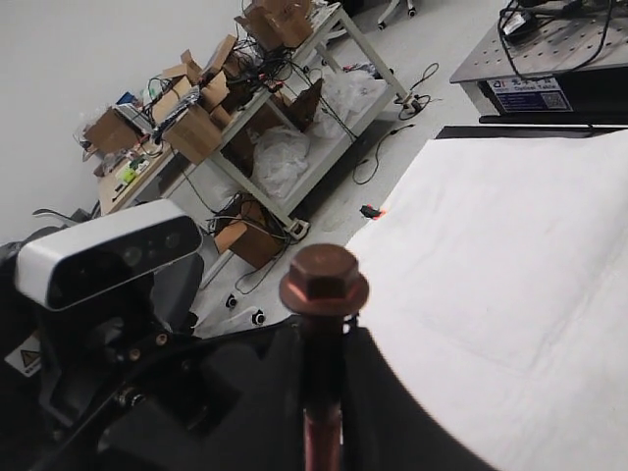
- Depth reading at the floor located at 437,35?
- About 3.26m from the camera.
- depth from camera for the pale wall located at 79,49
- Looks like 3.52m.
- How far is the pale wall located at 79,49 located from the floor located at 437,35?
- The distance is about 2.53m.
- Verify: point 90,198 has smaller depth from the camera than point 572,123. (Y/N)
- N
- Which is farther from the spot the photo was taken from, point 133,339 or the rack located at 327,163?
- The farther one is the rack located at 327,163.
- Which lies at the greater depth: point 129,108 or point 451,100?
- Point 129,108 is the farther one.
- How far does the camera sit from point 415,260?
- It's about 0.66m away.
